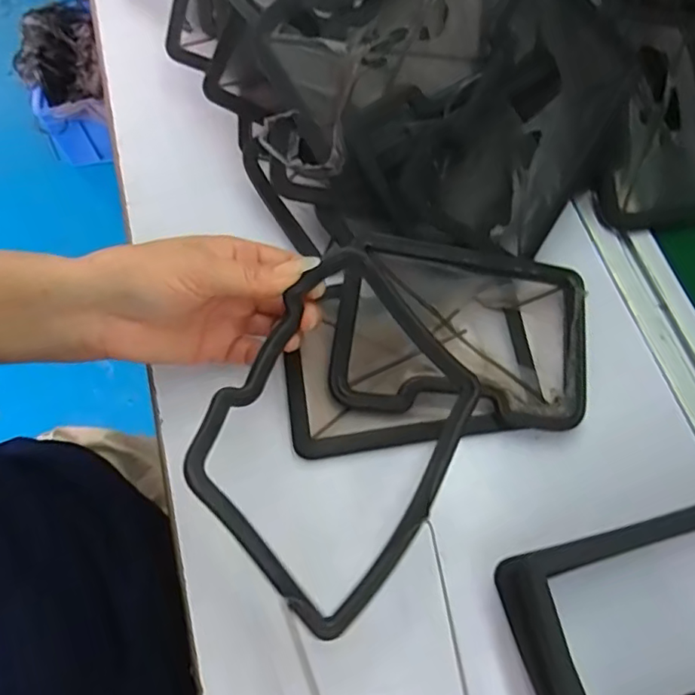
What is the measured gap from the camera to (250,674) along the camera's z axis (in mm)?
285

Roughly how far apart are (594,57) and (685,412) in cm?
21.4

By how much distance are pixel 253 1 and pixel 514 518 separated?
0.342 metres

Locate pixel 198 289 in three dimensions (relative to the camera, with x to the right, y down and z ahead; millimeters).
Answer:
(-73, -28, 281)

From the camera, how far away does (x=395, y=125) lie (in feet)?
1.072

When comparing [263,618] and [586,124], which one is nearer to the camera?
[263,618]

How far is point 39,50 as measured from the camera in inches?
53.16

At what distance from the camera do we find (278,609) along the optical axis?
0.299m

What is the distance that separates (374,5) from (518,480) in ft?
0.908

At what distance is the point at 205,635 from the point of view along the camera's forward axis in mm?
293

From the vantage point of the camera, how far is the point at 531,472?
327mm

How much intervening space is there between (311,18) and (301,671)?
34.6cm

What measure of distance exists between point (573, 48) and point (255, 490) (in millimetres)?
305

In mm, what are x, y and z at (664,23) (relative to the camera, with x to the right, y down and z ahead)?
(222, -227, 398)

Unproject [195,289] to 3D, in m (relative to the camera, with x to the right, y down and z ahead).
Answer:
(-0.075, -0.028, 0.281)

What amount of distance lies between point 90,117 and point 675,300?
4.256 feet

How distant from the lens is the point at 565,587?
27.8 cm

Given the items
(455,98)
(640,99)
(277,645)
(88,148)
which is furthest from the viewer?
(88,148)

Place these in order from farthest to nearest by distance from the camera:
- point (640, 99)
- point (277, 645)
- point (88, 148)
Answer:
point (88, 148), point (640, 99), point (277, 645)

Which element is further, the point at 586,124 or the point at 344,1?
the point at 586,124

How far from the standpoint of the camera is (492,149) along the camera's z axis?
362mm

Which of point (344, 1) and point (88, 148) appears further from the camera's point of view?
point (88, 148)

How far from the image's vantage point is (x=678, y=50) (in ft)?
1.313
